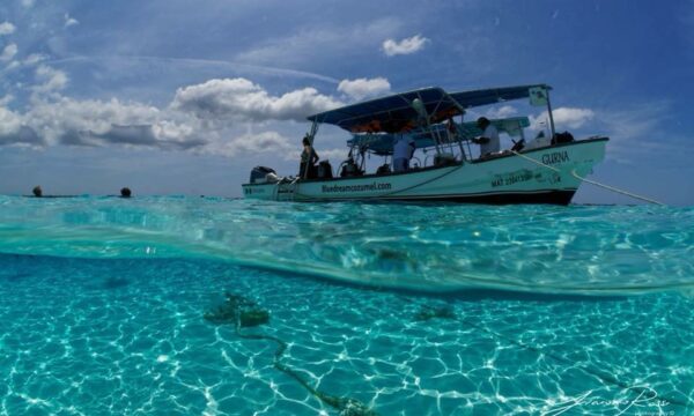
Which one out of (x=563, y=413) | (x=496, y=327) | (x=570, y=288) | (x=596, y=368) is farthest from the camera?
(x=570, y=288)

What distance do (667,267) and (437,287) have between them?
4492 mm

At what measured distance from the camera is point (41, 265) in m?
10.8

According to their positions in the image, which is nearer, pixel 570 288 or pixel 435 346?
pixel 435 346

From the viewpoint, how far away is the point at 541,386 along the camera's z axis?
4184 mm

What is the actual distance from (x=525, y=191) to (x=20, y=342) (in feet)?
44.3

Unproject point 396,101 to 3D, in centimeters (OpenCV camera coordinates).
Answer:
(194, -421, 1497)

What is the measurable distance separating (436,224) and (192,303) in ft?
19.6

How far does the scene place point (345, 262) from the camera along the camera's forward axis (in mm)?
8578

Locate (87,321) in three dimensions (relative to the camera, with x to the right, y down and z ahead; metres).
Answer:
(-4.04, 1.77, 5.91)

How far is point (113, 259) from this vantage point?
10.9m

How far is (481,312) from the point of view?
6.75 m

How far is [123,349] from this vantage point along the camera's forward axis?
4977 mm

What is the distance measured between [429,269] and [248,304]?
12.4 ft

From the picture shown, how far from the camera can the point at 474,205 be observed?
45.2ft

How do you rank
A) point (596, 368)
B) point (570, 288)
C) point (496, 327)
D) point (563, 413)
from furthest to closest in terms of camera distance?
1. point (570, 288)
2. point (496, 327)
3. point (596, 368)
4. point (563, 413)

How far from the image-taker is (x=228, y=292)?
7.48 metres

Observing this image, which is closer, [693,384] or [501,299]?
[693,384]

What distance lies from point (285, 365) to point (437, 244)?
4.86 meters

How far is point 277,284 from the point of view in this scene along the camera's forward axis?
324 inches

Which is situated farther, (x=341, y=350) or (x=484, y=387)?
(x=341, y=350)

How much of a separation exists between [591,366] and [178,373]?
492 cm

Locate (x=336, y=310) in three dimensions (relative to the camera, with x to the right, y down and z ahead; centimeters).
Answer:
(-19, 179, 663)
